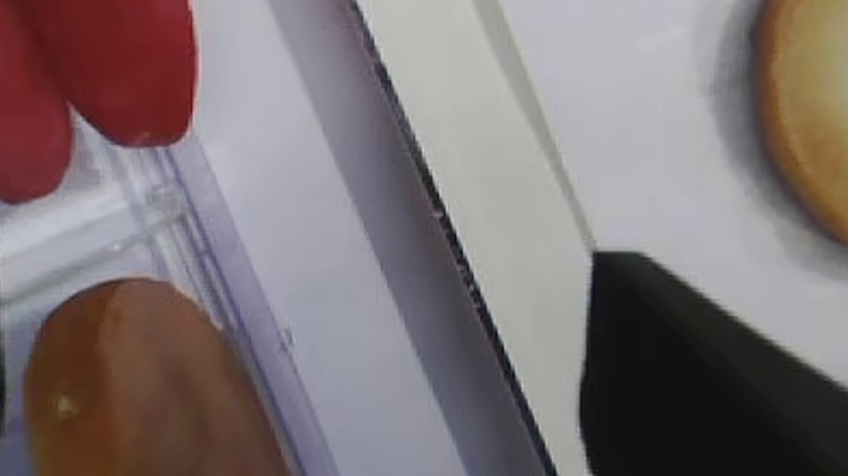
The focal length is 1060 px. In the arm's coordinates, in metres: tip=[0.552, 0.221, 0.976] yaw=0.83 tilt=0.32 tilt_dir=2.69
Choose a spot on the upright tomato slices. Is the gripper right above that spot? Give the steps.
Upright tomato slices: at (18, 1)
Where the gripper would land: (346, 149)
Offset right in the picture ≈ -0.080 m
Offset up in the picture ≈ 0.039 m
Picture right, in the arm's axes = (cos(yaw), sin(yaw)) = (cos(0.83), sin(0.83)) = (0.675, 0.738)
Picture up, in the arm's axes = (-sin(yaw), cos(yaw)) = (-0.738, 0.675)
Move = offset right × picture right + offset up × picture up = -0.080 × (0.675, 0.738) + 0.039 × (-0.738, 0.675) = (-0.083, -0.033) m
Goal = tip + move = (0.552, 0.221) + (-0.083, -0.033) = (0.469, 0.188) m
Distance to move = √((-0.083)² + (-0.033)²) = 0.089 m
Lined up (within 0.02 m)? 0.089 ≥ 0.02, so no
